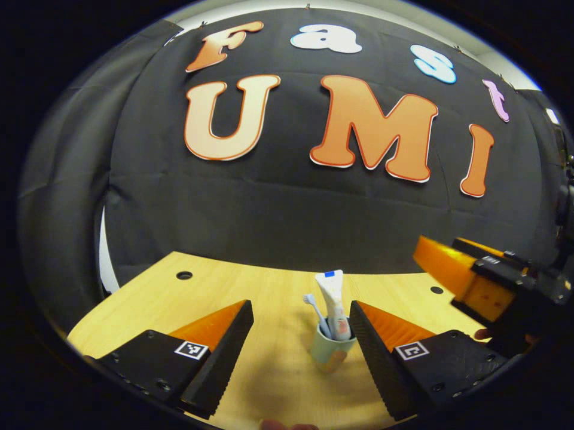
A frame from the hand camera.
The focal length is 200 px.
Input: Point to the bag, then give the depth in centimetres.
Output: bag not visible
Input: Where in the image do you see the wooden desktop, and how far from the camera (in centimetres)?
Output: (206, 292), 47.6 cm
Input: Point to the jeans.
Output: jeans not found
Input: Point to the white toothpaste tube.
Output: (333, 302)
